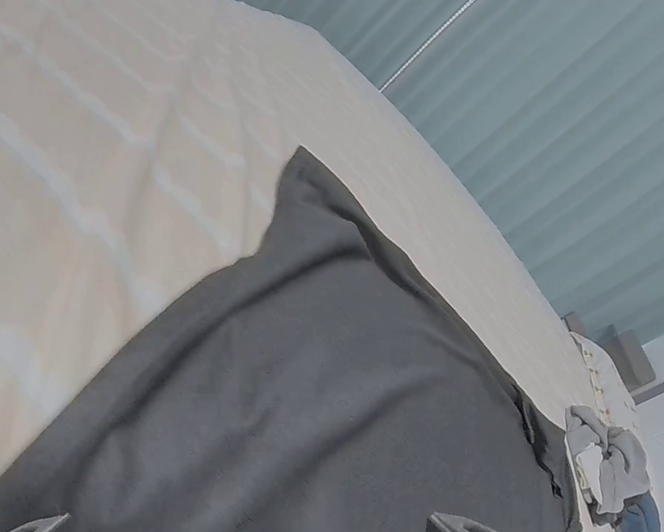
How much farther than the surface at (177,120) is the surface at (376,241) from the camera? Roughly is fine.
Behind the surface at (177,120), at a greater camera distance, sits the surface at (376,241), by 4 in.
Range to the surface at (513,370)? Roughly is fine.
Relative to the camera, the surface at (513,370) sits at a depth of 21 in.
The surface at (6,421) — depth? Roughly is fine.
The surface at (6,421) sits 4 in from the camera.
